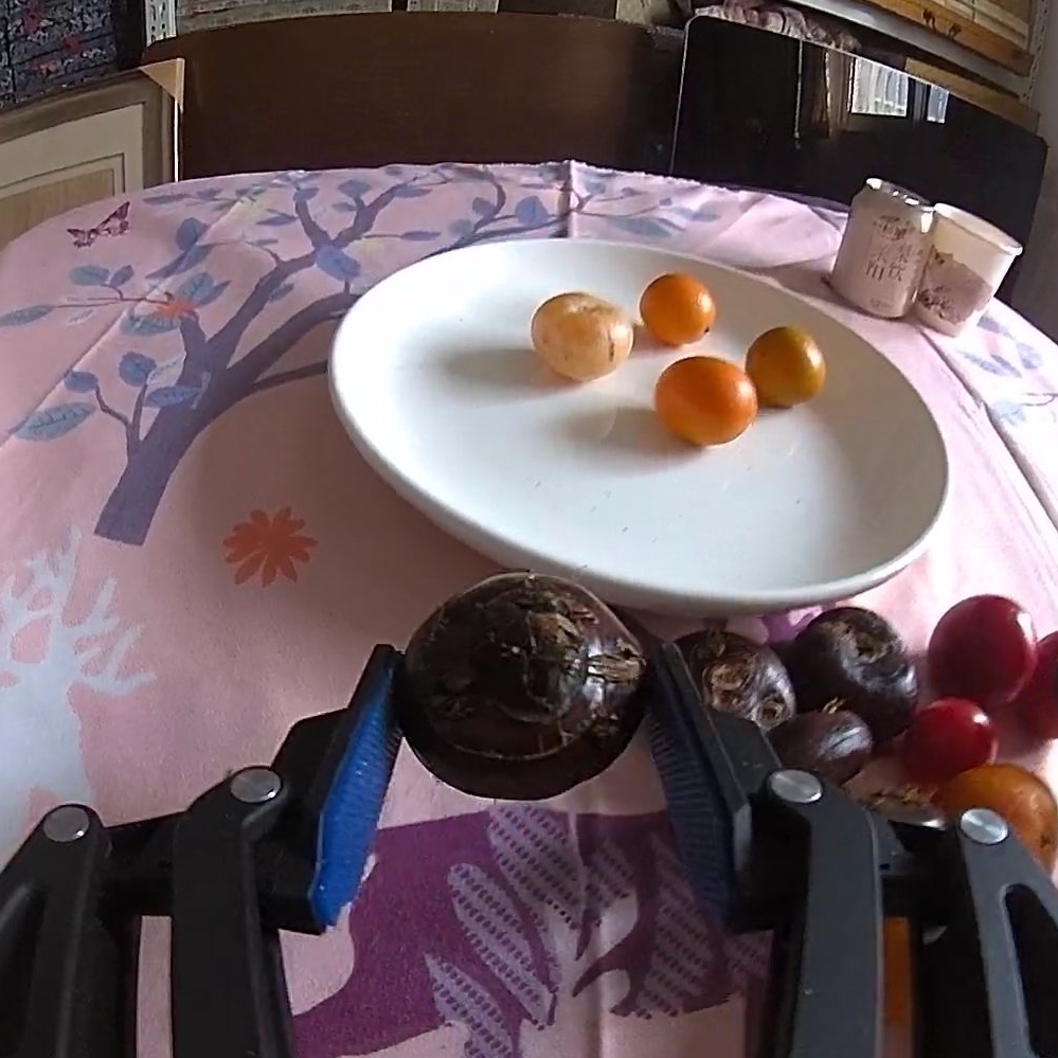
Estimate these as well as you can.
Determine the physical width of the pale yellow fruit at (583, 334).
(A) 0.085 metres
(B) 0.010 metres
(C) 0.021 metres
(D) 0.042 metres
D
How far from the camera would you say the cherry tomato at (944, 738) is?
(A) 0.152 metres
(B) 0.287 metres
A
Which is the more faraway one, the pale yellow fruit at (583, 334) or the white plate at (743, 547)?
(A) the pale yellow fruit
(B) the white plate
A
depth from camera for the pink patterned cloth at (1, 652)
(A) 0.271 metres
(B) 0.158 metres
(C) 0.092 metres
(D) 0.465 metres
B
